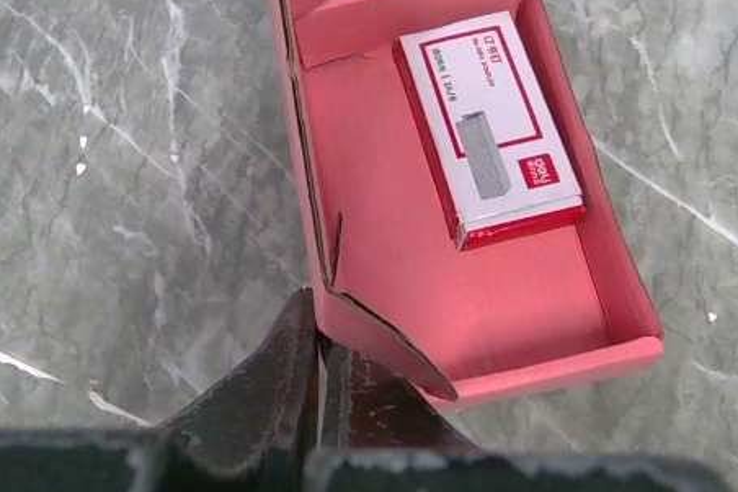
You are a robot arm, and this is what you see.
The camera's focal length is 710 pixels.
<question>Please report the left/right offset of the small red-and-white carton @ [495, 151] from the gripper. Answer in meters.</question>
<answer>0.045 to the right</answer>
<question>Find: distance between gripper tips and the paper box @ [520, 317]. Answer in meters. Leave out the unit.</question>
<answer>0.079</answer>
<question>i need the depth for the small red-and-white carton @ [495, 151]
Answer in meters. Leave out the unit.</question>
<answer>0.209</answer>
